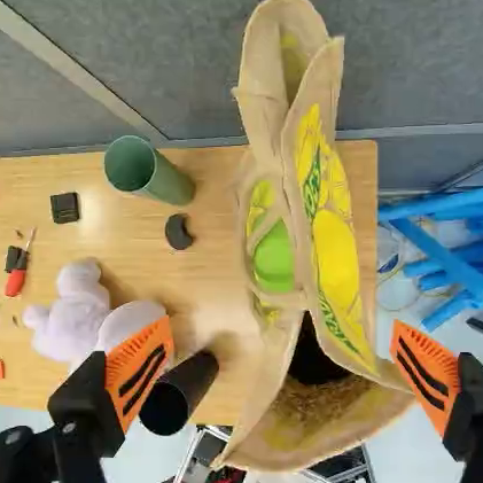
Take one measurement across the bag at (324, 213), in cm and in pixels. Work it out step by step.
Real size ≈ 40.0 cm
Endpoints: (312, 463), (333, 38)
Size in the image = √((333 - 312)² + (463 - 38)²) = 426 px
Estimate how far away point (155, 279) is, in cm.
61.1
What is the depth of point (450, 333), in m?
1.225
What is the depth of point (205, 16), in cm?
31.4
